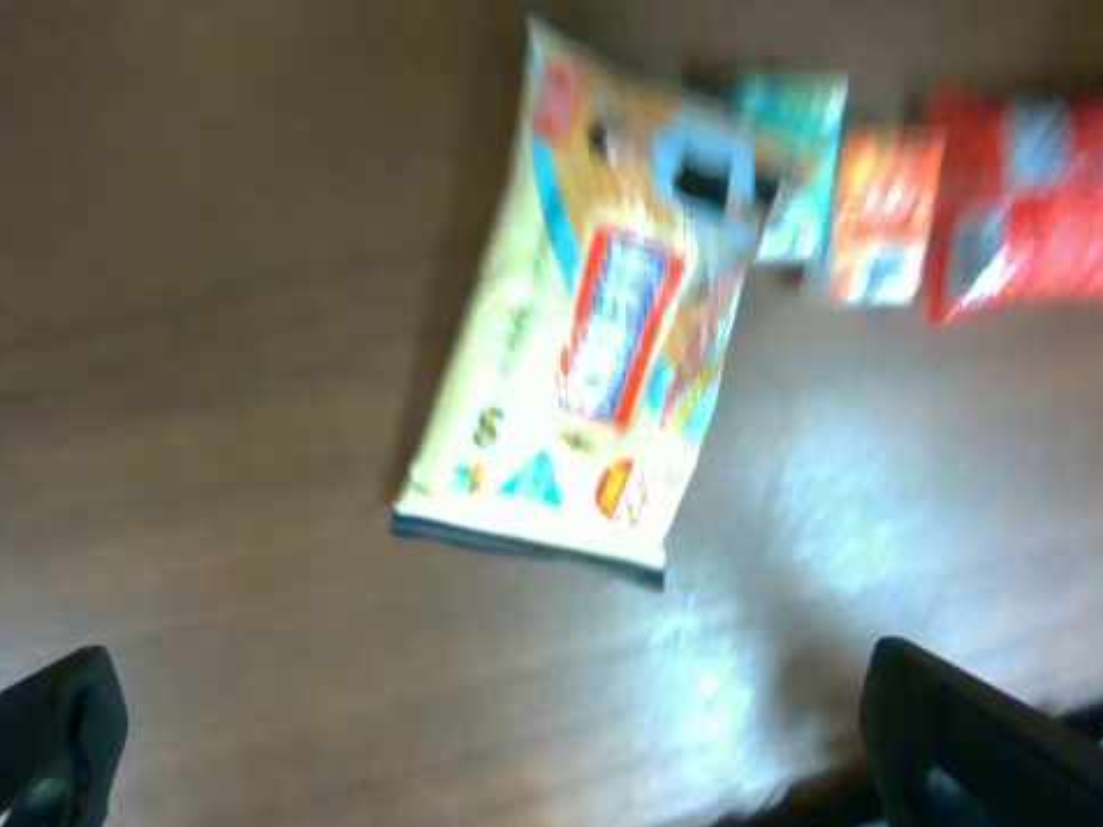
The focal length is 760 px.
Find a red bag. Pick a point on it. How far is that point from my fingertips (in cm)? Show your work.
Where the fingertips would meet: pixel (490, 685), depth ≈ 9.5 cm
Red bag: pixel (1064, 165), depth ≈ 35.6 cm
Forward = object depth - fingertip depth = 35.6 - 9.5 = 26.1 cm
Right of the fingertips ≈ 27.2 cm
Down from the fingertips ≈ -15.5 cm
Straight-line distance = √(forward² + right² + down²) = √(26.1² + 27.2² + (-15.5)²) = 40.8 cm
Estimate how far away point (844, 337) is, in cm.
38.9
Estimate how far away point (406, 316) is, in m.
0.335
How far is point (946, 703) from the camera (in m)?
0.079
